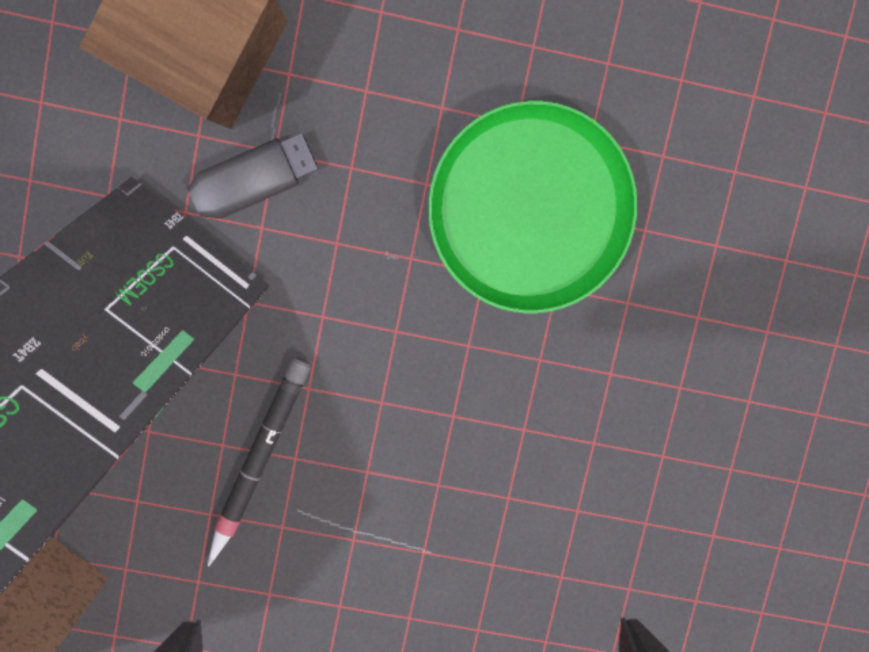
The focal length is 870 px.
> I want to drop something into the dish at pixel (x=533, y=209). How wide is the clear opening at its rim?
Around 8 cm
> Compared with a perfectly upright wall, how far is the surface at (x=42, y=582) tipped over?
Around 0 degrees
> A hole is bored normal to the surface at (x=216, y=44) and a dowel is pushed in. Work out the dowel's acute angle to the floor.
Around 90 degrees
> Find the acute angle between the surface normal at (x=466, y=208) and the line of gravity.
Around 0 degrees
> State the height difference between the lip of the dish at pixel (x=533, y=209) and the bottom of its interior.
Around 1 cm
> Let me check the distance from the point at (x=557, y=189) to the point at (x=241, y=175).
Around 12 cm
